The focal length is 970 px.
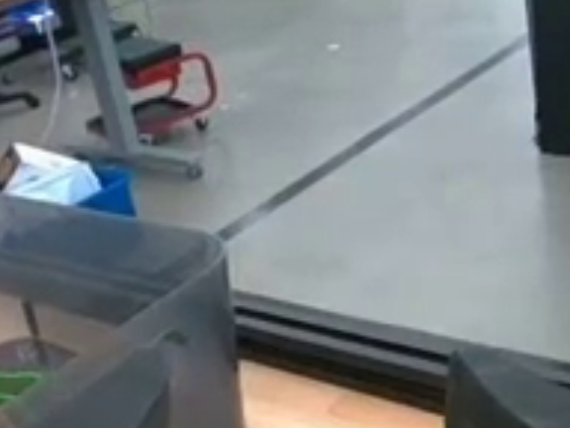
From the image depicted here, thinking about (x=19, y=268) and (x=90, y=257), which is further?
(x=19, y=268)

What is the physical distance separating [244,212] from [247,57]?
1.740m

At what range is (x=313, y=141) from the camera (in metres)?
3.209

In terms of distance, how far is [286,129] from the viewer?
3.354 m

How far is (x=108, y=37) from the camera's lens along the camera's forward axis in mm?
3108

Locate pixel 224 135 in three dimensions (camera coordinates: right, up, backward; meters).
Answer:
(-0.226, 0.282, -3.470)

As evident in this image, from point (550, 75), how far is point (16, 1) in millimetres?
1450

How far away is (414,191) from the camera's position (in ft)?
8.748

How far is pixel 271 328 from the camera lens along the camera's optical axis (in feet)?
1.434

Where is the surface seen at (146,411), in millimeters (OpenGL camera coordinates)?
(-13, -18, -86)

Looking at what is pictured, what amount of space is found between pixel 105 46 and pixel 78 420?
3128 mm

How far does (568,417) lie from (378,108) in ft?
10.952

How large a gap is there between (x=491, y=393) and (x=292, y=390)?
12.76 inches

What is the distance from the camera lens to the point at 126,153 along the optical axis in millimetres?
3244

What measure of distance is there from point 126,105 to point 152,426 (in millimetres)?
3217

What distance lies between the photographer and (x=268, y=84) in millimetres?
3903

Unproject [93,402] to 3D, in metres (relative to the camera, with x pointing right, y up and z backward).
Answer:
(-0.018, -0.017, -0.088)

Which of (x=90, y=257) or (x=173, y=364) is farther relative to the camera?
(x=90, y=257)

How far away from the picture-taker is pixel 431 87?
11.390ft

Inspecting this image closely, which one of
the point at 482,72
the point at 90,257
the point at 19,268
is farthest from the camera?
the point at 482,72

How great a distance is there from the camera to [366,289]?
2233 mm

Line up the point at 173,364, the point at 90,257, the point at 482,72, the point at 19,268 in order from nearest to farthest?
the point at 173,364, the point at 90,257, the point at 19,268, the point at 482,72
